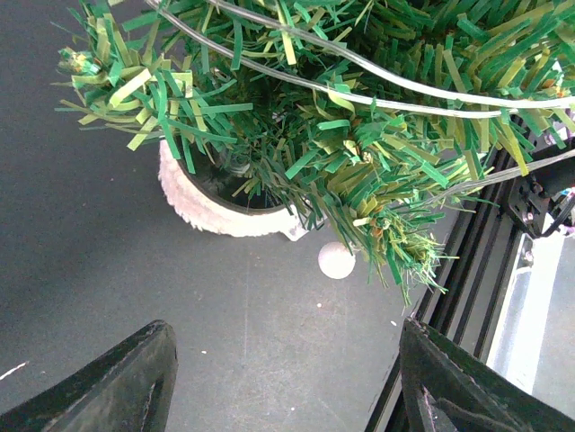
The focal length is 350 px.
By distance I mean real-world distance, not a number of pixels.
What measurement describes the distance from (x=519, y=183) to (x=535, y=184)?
1.16 inches

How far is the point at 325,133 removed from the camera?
8.5 centimetres

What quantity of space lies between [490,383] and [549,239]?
0.524 metres

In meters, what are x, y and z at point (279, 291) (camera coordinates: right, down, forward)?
(-0.007, 0.056, 0.276)

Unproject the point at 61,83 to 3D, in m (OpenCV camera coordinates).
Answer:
(-0.159, -0.094, 0.244)

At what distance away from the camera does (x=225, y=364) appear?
242 millimetres

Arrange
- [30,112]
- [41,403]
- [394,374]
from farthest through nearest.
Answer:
1. [394,374]
2. [30,112]
3. [41,403]

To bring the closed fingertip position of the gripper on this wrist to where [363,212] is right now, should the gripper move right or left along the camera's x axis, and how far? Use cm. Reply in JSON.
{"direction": "right", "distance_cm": 1.9}

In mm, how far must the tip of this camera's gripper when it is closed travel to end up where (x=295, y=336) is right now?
184

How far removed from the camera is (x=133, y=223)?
0.240 m

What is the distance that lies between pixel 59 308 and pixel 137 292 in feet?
0.142

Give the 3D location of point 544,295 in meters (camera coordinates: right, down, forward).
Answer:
(0.317, 0.096, 0.434)

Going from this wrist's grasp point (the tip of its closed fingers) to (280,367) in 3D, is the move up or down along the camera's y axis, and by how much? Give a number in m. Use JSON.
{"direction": "down", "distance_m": 0.076}

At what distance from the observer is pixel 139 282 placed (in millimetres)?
232

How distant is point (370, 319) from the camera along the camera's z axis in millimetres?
308

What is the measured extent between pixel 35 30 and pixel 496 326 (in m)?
0.491

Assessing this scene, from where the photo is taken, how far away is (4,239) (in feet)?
0.671

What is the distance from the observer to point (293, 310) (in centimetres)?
27.6

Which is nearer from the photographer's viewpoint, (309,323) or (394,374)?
(309,323)

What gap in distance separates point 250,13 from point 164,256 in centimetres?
20.2

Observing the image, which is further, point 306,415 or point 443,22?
point 306,415

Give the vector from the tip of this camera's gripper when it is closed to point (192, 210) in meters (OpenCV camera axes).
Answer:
(-0.066, -0.039, 0.146)

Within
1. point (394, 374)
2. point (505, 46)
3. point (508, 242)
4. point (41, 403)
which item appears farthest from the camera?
point (508, 242)

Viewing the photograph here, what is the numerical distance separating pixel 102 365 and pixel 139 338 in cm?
1.2

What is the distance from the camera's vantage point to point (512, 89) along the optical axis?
0.276 ft

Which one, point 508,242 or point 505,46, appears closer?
point 505,46

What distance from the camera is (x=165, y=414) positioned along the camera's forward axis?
87 mm
